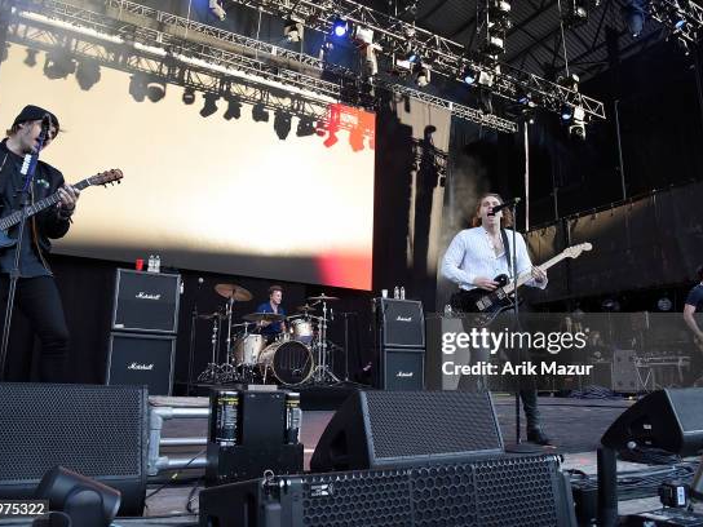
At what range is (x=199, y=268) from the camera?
685 cm

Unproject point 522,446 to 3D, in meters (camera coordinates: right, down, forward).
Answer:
(0.87, 0.93, 2.76)

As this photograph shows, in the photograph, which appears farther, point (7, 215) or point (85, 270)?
point (85, 270)

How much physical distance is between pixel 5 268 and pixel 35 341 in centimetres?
390

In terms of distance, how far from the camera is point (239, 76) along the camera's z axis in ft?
24.9

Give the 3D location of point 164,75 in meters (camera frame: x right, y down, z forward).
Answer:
(-2.41, -2.43, 7.07)

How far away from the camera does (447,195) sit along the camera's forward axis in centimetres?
1018

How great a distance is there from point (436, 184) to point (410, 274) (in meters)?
1.77

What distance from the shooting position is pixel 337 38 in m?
7.58

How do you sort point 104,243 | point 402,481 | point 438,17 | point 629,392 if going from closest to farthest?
point 402,481
point 104,243
point 629,392
point 438,17

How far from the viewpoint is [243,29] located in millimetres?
8286

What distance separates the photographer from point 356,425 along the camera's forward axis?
1.48 metres

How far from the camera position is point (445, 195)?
10.00 m

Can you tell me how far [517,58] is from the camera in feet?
38.1

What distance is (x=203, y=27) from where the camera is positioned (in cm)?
723

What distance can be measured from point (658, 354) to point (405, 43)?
5.98 meters

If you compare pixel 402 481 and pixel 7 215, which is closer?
pixel 402 481

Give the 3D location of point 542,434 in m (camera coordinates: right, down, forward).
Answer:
(1.12, 1.00, 3.19)

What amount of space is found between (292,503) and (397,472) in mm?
266

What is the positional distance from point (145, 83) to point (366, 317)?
14.8 ft

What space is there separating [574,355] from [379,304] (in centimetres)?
542

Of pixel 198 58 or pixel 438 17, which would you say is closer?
pixel 198 58

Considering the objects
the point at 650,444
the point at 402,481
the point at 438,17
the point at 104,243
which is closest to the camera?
the point at 402,481
